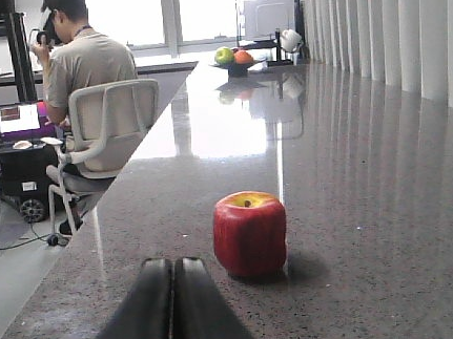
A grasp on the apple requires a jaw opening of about 2.3 inches.
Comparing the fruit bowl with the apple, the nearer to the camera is the apple.
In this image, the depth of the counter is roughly 16.2 inches.
